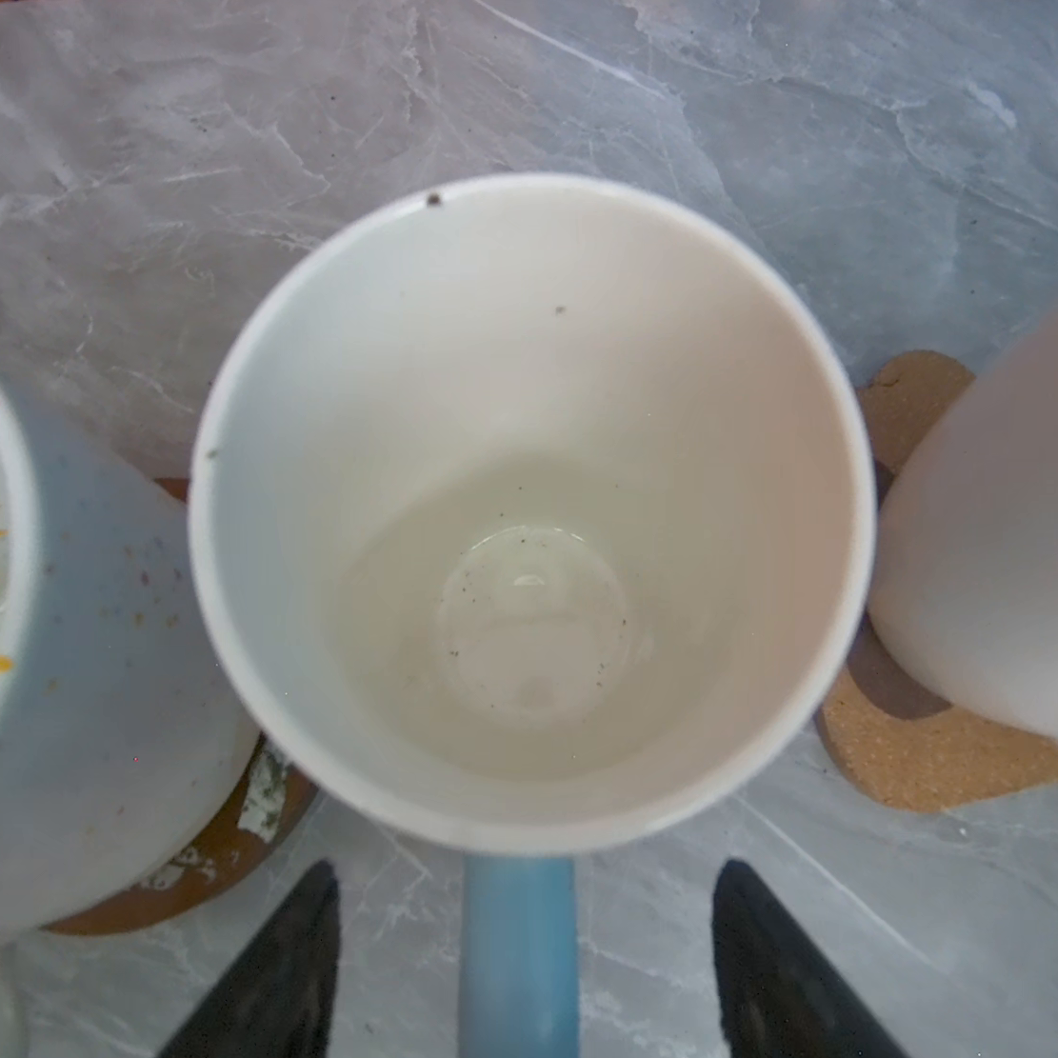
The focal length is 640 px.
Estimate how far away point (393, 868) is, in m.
0.165
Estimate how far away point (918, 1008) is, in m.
0.154
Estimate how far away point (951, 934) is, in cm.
15.9
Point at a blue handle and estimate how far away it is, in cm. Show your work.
Pixel: (519, 964)
Opposite edges: (459, 986), (578, 986)
Span in pixels = 578 - 459 = 119 px
Physical span ≈ 1.4 cm
Distance = focal length × physical span / span in pixels = 640 × 1.4 / 119 = 7.5 cm
